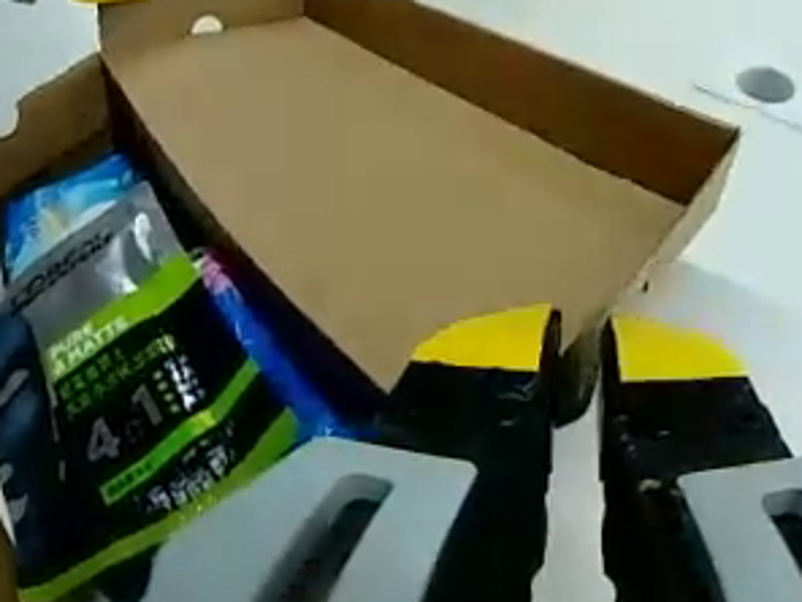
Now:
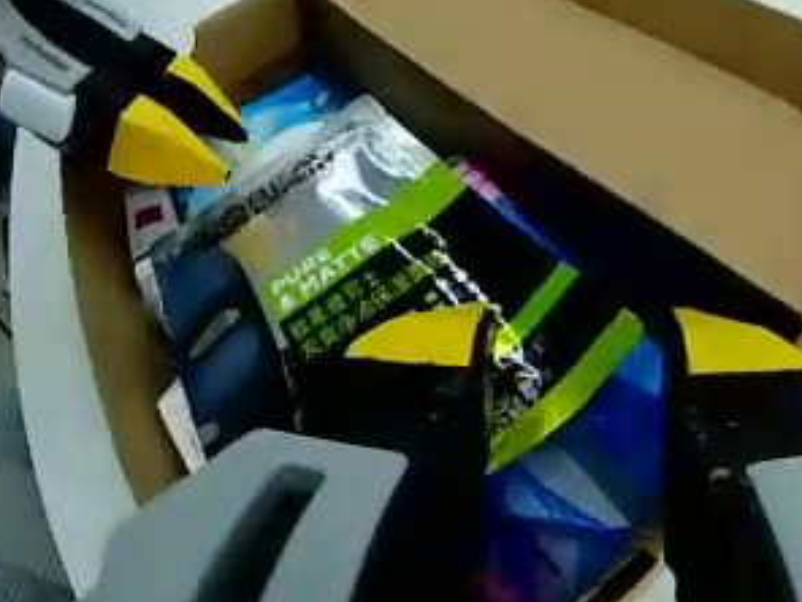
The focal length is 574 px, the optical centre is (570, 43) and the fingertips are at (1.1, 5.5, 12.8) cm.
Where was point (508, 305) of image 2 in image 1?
[209, 391]
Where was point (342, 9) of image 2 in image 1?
[128, 98]
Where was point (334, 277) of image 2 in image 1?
[93, 350]
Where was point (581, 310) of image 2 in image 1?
[260, 401]
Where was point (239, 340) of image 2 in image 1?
[26, 396]
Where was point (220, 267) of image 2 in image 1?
[19, 331]
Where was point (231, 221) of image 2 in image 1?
[33, 289]
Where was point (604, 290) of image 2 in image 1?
[278, 385]
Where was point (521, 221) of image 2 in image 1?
[234, 313]
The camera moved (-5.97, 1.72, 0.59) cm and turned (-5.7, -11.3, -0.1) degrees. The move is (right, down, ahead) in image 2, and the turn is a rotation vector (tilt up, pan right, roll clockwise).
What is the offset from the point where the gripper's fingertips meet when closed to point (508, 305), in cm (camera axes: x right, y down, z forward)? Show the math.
Same point in image 1: (209, 391)
Lens distortion: too large to triangulate
Depth ≈ 13.7 cm
Right of the camera ≈ -1.6 cm
Down from the camera ≈ 6.8 cm
From the fingertips = (right, down, depth) - fingertips = (-1.6, 6.8, 13.7) - (1.1, 5.5, 12.8) = (-2.7, 1.3, 0.9) cm
Would the fingertips close on that exact spot? maybe
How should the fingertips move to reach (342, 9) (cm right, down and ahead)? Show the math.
Same point in image 1: (128, 98)
Lens distortion: too large to triangulate
Depth ≈ 23.9 cm
Right of the camera ≈ -10.1 cm
Down from the camera ≈ -1.5 cm
From the fingertips = (right, down, depth) - fingertips = (-10.1, -1.5, 23.9) - (1.1, 5.5, 12.8) = (-11.2, -7.0, 11.1) cm
Would the fingertips close on that exact spot? no
